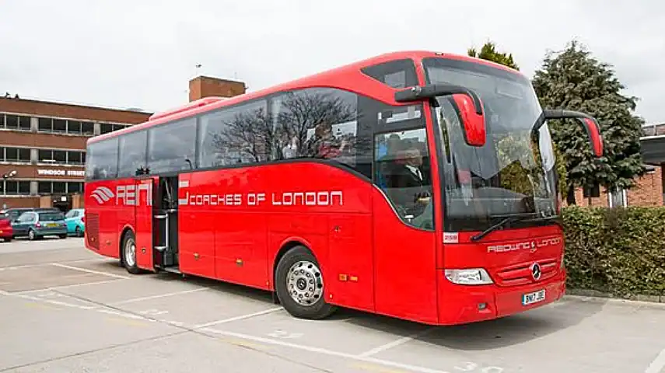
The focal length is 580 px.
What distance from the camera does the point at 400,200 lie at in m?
6.79

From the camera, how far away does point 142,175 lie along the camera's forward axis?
13.0 metres

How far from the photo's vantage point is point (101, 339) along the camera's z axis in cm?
731

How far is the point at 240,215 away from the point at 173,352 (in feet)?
11.3

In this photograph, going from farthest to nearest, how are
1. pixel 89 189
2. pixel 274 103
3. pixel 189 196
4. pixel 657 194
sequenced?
pixel 657 194, pixel 89 189, pixel 189 196, pixel 274 103

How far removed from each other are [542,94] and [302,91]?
9367 mm

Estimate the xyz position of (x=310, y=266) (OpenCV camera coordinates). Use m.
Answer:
(-0.31, 1.13, 8.28)

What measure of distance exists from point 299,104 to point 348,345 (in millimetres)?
3555

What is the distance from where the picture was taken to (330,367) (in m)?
6.04

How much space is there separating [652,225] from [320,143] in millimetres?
5336

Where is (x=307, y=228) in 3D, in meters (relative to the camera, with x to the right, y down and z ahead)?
(-0.35, 0.59, 8.23)

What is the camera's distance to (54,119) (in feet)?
186

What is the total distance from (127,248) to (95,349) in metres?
7.64

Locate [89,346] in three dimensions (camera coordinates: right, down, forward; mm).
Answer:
(-2876, 1904, 6926)

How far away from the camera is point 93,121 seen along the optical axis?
59281mm

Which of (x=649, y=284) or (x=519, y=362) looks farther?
(x=649, y=284)

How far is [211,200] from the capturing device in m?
10.6

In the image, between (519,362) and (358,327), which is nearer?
(519,362)

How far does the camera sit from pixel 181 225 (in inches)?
460

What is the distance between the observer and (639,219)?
9.18 m

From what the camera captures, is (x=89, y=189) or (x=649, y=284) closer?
(x=649, y=284)

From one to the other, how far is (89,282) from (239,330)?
633 cm

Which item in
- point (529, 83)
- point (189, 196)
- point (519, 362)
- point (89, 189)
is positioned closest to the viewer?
point (519, 362)
